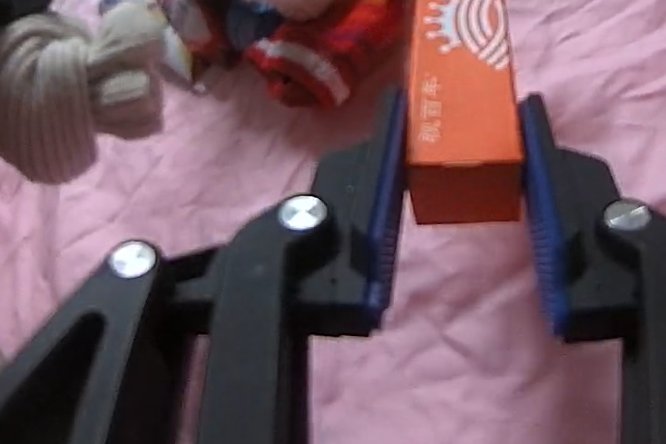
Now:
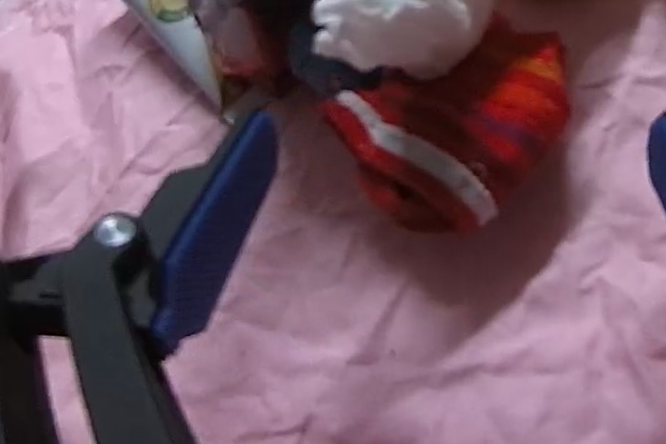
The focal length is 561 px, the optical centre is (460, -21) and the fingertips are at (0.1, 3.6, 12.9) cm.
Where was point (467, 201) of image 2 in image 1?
[320, 77]
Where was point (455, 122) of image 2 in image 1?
[316, 36]
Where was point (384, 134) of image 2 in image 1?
[272, 49]
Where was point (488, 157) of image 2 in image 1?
[333, 49]
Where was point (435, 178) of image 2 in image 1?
[299, 65]
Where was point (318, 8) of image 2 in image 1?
out of view
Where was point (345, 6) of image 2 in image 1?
out of view
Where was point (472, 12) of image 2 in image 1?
out of view
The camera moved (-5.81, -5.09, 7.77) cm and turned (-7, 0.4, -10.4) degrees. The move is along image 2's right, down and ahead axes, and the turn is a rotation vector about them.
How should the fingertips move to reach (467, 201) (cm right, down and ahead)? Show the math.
In image 1: (320, 77)
Lens distortion: small
With the camera's turn undone = (320, 77) rotated by (7, -0.4, 10.4) degrees = (308, -19)
Shift in y = -19 - 201 = -220 px
Pixels from centre = -19 - (-21) = 2 px
Depth = (focal length * move down - pixels from centre * move ahead) / shift = (561 * (-5.09) - 2 * 7.77) / (-220) = (-2855.49 - 15.54) / (-220) = -2871.03 / (-220) = 13.1 cm
Right of the camera ~ 0.2 cm
Down from the camera ~ 5.5 cm
From the fingertips = (right, down, depth) - fingertips = (0.2, 5.5, 13.1) - (0.1, 3.6, 12.9) = (0.1, 1.9, 0.2) cm
Between the fingers? no
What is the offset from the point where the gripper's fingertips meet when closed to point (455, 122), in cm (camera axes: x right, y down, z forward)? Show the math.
In image 1: (316, 36)
Lens distortion: small
With the camera's turn undone = (316, 36) rotated by (7, -0.4, 10.4) degrees = (310, -60)
Shift in y = -60 - 122 = -182 px
Pixels from centre = -60 - (-21) = -39 px
Depth = (focal length * move down - pixels from centre * move ahead) / shift = (561 * (-5.09) - (-39) * 7.77) / (-182) = (-2855.49 - (-303.03)) / (-182) = -2552.46 / (-182) = 14.0 cm
Right of the camera = (x - centre x) * depth / focal length = (455 - 460) * 14.0 / 561 = -0.1 cm
Down from the camera = (y - centre y) * depth / focal length = (122 - (-21)) * 14.0 / 561 = 3.6 cm
From the fingertips = (right, down, depth) - fingertips = (-0.1, 3.6, 14.0) - (0.1, 3.6, 12.9) = (-0.2, 0.0, 1.1) cm
Between the fingers? maybe
